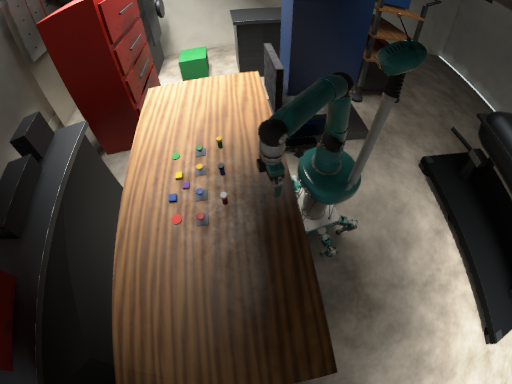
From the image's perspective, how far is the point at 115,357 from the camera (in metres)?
0.785

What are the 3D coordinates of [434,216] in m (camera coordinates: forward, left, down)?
(2.017, -1.804, 0.248)

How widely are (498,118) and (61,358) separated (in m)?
3.754

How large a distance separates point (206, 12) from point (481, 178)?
4.797 m

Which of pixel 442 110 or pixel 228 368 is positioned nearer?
pixel 228 368

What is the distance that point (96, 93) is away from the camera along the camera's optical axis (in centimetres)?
186.6

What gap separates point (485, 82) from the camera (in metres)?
3.235

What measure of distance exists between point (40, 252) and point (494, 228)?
3827mm

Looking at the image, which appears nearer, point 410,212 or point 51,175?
point 51,175

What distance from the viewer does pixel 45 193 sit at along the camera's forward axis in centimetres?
118.7

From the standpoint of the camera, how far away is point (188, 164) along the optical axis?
1350mm

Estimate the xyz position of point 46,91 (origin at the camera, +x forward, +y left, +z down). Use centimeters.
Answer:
(243.9, 305.6, -146.6)

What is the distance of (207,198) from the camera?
48.20 inches

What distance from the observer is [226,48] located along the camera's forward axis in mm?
3927

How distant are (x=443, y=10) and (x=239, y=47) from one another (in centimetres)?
494.1

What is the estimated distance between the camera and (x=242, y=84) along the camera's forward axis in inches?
70.06

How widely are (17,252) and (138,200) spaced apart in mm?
919

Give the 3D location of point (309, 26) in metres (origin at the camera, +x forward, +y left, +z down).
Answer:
(1.597, -0.421, -1.304)

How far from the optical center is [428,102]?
121.09 inches

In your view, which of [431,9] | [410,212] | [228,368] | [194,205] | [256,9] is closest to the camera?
[228,368]

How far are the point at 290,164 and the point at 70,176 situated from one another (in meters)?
1.941

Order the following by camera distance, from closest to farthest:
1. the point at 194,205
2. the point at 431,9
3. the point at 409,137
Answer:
the point at 194,205
the point at 409,137
the point at 431,9

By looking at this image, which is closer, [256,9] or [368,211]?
[368,211]
